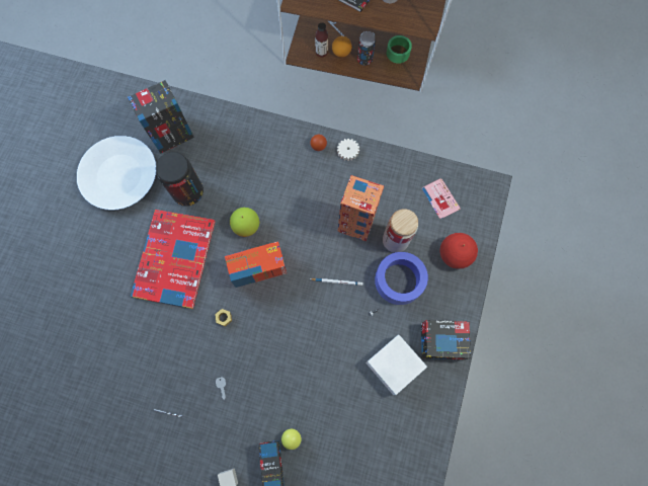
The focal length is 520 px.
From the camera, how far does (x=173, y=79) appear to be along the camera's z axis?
208.5 cm

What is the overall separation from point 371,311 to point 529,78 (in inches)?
55.54

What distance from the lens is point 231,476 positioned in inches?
40.86

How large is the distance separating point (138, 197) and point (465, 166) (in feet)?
2.54

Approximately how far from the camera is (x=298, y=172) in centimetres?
125.5

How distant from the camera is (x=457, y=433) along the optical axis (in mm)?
1720

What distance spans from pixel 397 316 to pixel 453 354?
0.475 ft

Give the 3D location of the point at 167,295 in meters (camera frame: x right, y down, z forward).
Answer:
(-0.350, 0.116, 1.157)

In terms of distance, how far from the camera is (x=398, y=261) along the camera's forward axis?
1168 mm

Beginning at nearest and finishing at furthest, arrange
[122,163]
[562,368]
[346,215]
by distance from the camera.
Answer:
[346,215] < [122,163] < [562,368]

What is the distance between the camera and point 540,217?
75.99 inches

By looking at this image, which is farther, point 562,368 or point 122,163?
point 562,368

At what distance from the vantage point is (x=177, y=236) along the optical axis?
1195 mm

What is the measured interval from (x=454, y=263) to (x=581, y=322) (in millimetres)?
934

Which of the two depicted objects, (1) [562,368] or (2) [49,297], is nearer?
(2) [49,297]

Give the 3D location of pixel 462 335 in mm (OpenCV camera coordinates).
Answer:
(283, 191, 1093)

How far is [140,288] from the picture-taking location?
45.70 inches

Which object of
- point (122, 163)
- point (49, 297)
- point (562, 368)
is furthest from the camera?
point (562, 368)

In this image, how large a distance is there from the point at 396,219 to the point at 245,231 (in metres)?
0.33

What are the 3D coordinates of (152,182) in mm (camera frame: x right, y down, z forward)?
(-405, -142, 1222)

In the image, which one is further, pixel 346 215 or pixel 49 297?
pixel 49 297

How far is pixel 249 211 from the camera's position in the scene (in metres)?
1.17

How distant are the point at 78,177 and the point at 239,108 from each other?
421 millimetres
